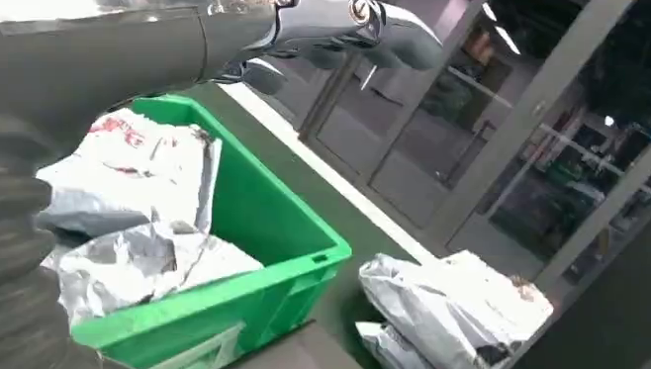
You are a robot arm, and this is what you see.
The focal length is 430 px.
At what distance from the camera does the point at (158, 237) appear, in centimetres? 24.0 centimetres.
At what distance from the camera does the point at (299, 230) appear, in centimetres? 39.5 centimetres.
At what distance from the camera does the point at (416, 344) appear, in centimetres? 39.8 centimetres.
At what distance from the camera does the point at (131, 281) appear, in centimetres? 22.4 centimetres.
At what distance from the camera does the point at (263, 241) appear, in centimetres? 41.3 centimetres.
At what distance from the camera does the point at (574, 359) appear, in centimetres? 25.2 centimetres.
